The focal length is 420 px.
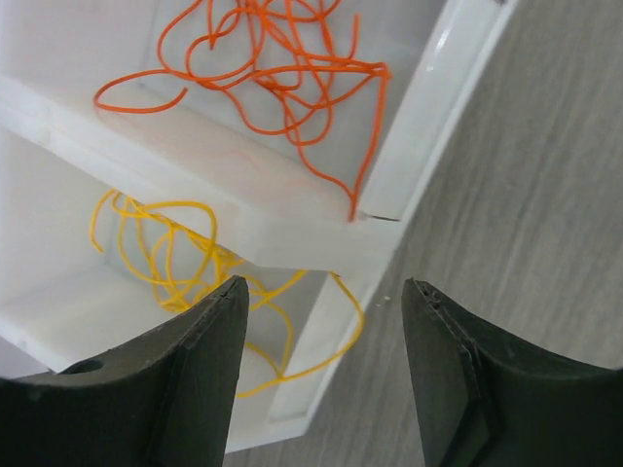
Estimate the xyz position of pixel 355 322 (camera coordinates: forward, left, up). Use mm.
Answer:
(192, -21, -41)

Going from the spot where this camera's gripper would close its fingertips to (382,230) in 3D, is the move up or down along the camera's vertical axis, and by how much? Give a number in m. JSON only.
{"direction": "up", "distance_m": 0.020}

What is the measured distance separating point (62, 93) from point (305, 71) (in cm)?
10.3

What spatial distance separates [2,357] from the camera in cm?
32.8

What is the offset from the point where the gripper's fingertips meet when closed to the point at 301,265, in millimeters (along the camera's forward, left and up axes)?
(7, 11, 7)

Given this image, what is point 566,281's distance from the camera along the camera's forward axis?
7.42 inches

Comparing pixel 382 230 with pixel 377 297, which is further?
pixel 377 297

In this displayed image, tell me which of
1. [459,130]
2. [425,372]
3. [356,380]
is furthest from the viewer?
[356,380]

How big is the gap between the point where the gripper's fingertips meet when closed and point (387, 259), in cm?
4.3

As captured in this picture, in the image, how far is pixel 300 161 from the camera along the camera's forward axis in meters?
0.216

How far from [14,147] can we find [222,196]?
0.110m

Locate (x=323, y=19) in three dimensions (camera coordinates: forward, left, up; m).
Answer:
(0.190, -0.006, 0.097)

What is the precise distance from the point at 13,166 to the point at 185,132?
0.078 m

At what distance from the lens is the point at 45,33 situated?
17.9cm

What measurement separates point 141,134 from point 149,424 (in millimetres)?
131

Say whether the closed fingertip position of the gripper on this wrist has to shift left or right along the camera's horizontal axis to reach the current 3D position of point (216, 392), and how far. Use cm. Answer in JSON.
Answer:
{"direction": "left", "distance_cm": 3.0}

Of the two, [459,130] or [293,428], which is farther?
[293,428]

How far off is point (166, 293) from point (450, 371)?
0.715 ft

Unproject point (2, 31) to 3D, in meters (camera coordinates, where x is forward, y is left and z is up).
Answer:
(0.167, 0.117, 0.077)

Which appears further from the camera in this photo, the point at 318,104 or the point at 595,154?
the point at 318,104

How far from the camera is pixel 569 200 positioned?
179 millimetres

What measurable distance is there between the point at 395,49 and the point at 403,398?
0.186 meters

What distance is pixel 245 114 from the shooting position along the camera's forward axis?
22.1 centimetres

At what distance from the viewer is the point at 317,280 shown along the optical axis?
234 mm

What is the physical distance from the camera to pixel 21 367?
0.347 m

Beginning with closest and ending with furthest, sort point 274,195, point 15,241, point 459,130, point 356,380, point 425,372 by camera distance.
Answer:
point 425,372 → point 274,195 → point 459,130 → point 15,241 → point 356,380

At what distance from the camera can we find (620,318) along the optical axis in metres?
0.184
